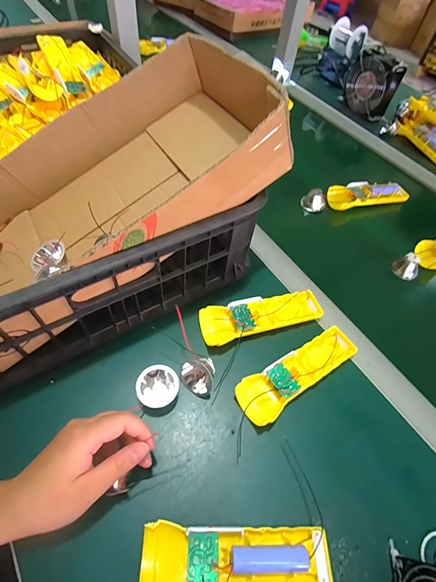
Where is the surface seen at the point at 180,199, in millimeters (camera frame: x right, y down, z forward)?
(-36, -87, 295)

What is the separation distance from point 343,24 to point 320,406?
94.0cm

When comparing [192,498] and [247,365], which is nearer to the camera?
[192,498]

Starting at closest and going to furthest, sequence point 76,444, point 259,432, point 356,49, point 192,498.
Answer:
point 76,444
point 192,498
point 259,432
point 356,49

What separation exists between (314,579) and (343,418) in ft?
0.502

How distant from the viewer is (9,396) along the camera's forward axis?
338 millimetres

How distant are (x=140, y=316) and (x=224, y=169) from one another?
0.691ft

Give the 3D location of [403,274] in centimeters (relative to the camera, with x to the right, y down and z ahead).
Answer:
(30.2, -2.6, 50.9)

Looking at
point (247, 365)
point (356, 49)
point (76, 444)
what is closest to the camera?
point (76, 444)

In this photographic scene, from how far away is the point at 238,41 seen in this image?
0.998 meters

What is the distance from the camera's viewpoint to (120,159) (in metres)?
0.431

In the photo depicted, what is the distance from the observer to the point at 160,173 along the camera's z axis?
0.399 m

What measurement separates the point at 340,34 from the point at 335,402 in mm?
928

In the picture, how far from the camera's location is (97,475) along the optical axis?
259 mm

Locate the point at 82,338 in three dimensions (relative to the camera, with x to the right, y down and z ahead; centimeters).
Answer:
(-16.5, 5.8, 37.9)

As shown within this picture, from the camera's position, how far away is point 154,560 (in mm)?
273

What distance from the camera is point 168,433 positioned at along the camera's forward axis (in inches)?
13.33

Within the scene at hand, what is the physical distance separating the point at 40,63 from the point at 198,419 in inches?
26.10

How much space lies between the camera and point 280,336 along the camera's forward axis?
0.413 m

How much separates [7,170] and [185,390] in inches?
13.99

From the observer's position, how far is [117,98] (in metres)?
0.400

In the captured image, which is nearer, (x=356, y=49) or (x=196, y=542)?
(x=196, y=542)

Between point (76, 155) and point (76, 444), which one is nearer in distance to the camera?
point (76, 444)
